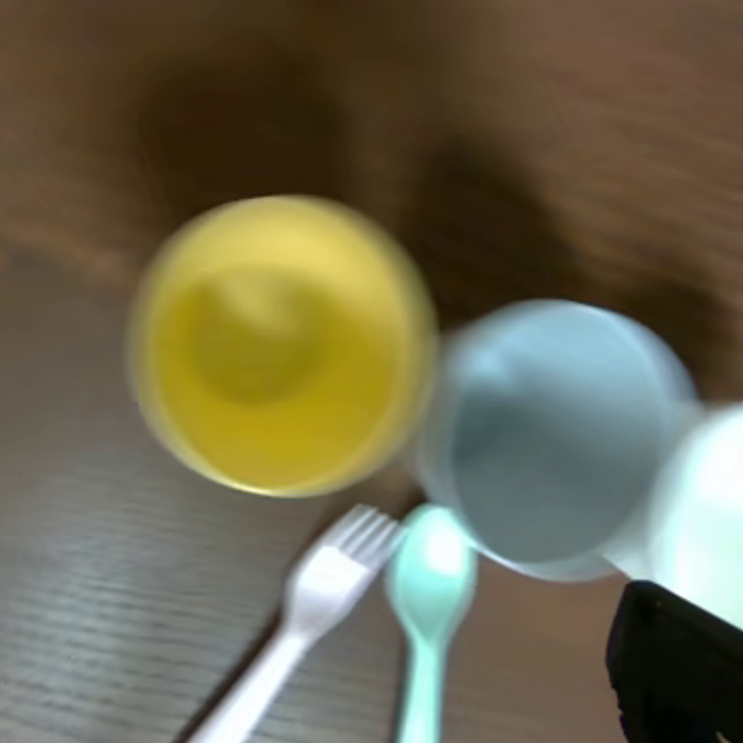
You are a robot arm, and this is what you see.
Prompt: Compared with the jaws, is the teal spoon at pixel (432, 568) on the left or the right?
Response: Right.

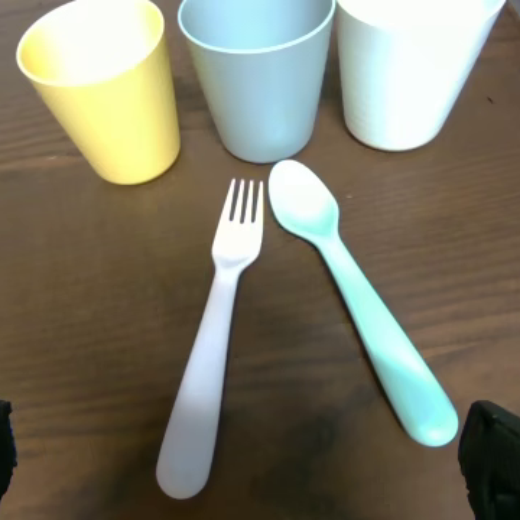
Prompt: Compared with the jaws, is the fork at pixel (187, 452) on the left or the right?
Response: Left.

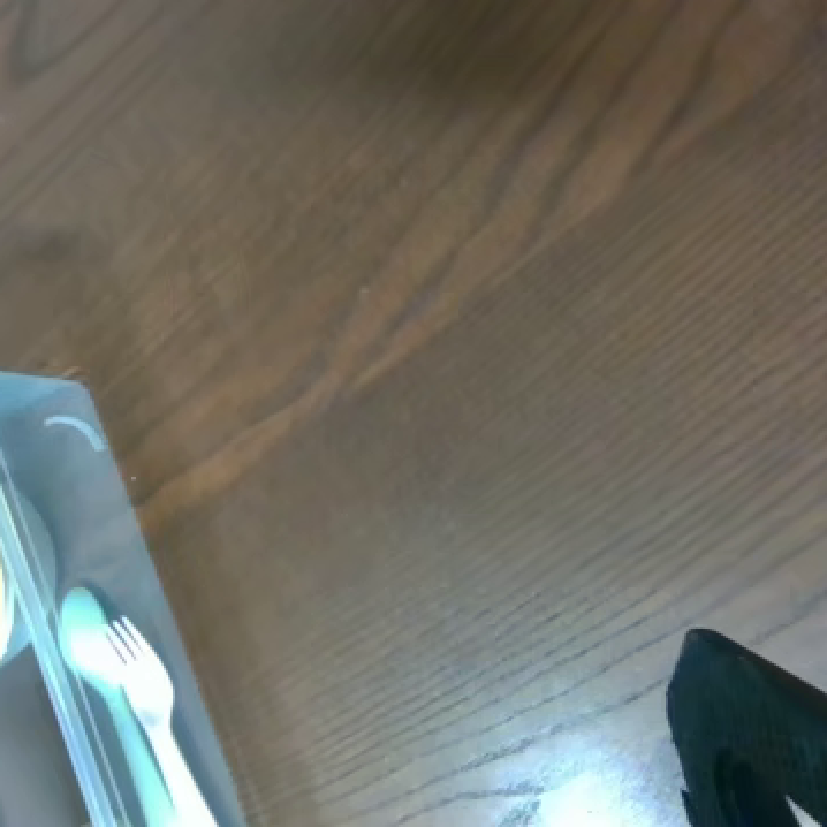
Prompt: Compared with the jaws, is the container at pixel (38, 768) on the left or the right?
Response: Left.

